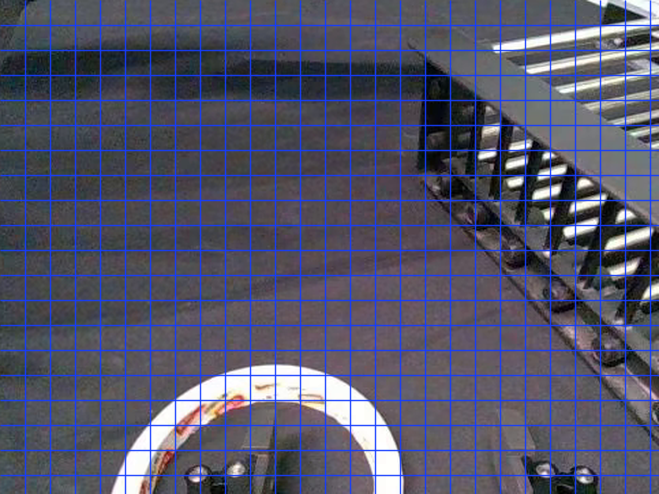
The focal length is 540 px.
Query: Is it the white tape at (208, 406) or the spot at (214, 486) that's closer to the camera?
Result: The spot at (214, 486).
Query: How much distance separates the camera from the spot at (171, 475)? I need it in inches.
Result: 7.4 inches.
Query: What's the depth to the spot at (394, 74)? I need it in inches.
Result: 17.8 inches.
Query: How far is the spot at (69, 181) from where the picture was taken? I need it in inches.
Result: 14.0 inches.
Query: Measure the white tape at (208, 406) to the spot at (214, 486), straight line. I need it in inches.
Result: 1.8 inches.
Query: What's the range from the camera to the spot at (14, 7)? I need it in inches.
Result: 32.8 inches.
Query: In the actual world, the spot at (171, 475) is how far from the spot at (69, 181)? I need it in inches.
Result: 9.2 inches.
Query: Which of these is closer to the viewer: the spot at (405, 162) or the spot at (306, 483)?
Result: The spot at (306, 483).
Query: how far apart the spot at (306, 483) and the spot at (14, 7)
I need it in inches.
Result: 35.6 inches.
